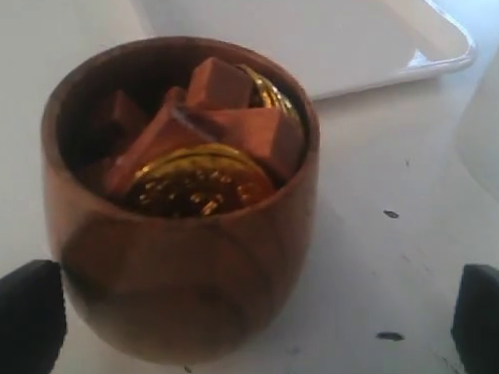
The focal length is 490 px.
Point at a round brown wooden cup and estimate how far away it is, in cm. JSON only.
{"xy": [170, 290], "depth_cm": 11.0}
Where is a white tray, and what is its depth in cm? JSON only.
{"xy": [313, 3], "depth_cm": 32.7}
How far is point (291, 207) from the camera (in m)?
0.115
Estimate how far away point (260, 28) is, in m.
0.298
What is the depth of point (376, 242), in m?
0.194
